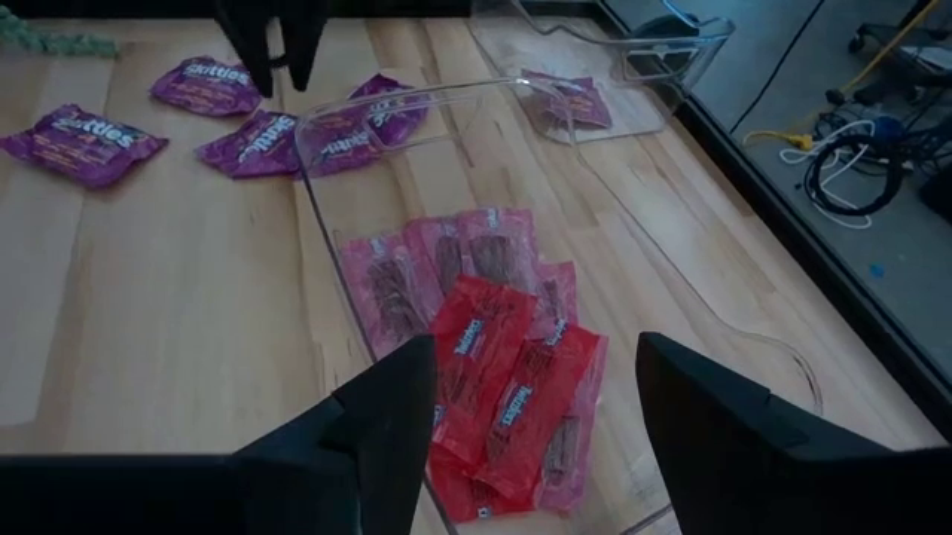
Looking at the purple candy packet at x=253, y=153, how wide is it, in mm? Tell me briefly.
The width of the purple candy packet at x=253, y=153 is 72mm.
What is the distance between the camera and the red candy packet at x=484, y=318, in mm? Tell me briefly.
The red candy packet at x=484, y=318 appears at a camera distance of 297mm.
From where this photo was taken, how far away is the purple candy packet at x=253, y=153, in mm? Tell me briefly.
Looking through the camera, the purple candy packet at x=253, y=153 is about 376mm away.
